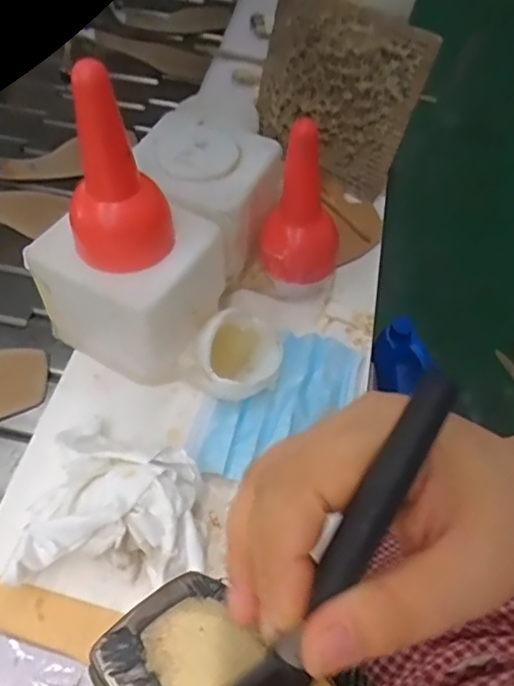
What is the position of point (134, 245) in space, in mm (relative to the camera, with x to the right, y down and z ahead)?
(-87, -69, 402)

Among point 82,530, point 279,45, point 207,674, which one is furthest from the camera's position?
point 279,45

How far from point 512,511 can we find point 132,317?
28.8cm

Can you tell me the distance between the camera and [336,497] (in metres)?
0.167

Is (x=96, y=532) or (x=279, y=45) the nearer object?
(x=96, y=532)

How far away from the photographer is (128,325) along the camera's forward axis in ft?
1.335

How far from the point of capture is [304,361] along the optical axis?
1.587ft

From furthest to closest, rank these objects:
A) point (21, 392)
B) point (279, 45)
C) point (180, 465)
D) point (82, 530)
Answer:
point (279, 45), point (21, 392), point (180, 465), point (82, 530)

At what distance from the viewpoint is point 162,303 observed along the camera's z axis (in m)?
0.410

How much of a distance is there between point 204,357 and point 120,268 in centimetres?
9.3

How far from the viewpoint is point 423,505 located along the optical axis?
0.582 feet

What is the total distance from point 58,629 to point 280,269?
31.6 cm

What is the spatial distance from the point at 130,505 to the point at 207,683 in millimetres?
176

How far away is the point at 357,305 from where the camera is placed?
52.9 cm

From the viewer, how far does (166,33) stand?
33.76 inches

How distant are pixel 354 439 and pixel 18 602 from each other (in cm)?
31.2

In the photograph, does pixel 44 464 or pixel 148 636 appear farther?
pixel 44 464

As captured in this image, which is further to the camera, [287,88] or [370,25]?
[287,88]

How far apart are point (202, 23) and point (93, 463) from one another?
0.730m

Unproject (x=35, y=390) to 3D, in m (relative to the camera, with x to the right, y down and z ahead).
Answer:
(-0.208, 0.044, 0.528)

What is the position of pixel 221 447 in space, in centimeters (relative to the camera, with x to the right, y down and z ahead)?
(-2.8, 8.1, 43.7)

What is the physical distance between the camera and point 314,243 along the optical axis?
1.573 feet

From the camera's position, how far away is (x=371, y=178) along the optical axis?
0.595m
